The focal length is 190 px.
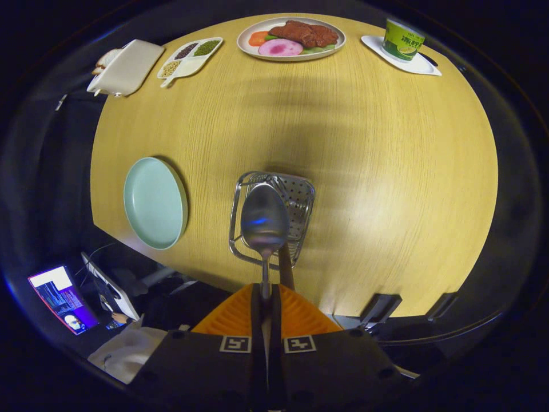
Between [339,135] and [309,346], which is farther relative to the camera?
[339,135]

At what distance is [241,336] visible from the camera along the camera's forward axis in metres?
0.062

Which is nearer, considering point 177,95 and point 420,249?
point 420,249

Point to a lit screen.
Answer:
(63,298)

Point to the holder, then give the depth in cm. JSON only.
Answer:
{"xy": [298, 197], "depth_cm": 25.3}

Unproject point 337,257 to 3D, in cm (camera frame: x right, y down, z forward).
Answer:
(9.6, 8.9, 26.2)

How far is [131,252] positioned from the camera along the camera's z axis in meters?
1.034

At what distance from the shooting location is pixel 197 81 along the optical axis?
27.3 cm

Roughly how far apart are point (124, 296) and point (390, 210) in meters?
1.161

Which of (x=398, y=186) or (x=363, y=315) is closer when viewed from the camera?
(x=398, y=186)

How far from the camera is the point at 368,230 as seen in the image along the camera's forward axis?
0.244 meters

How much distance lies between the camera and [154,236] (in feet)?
1.173

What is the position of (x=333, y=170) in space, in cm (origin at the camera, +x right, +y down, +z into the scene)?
(8.0, -5.6, 24.5)

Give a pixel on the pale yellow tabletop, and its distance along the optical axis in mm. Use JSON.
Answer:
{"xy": [384, 171], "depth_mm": 225}

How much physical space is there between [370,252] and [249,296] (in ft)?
0.688

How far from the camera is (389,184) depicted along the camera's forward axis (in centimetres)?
22.5

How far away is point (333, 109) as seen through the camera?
0.227m

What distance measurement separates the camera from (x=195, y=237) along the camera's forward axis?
1.072ft

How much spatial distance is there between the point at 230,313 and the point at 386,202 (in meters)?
0.245

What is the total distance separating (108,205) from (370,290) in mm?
711

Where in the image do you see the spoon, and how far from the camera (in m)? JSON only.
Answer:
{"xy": [264, 220], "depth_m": 0.142}
